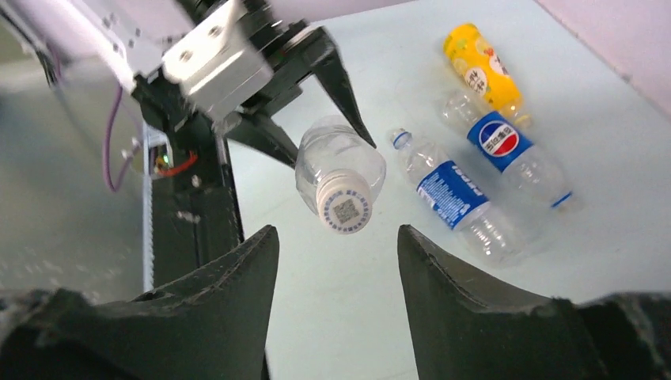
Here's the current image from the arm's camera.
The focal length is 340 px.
Prompt: From the camera's view, which side of the blue-capped Pepsi bottle at (532,172) should you push, right or left, to slide it toward the white cap at (343,197)?
1) left
2) right
Response: 2)

Prompt: If the white cap at (343,197) should be pushed toward the blue-capped Pepsi bottle at (532,172), do the fingers go on its right or left side in the camera image?
1) left
2) right
Response: 1)

Prompt: If the camera may only move in a straight line, which of the white cap at (343,197) or the blue-capped Pepsi bottle at (532,172) is the shorter trip to bump?
1) the blue-capped Pepsi bottle
2) the white cap
Response: 2)

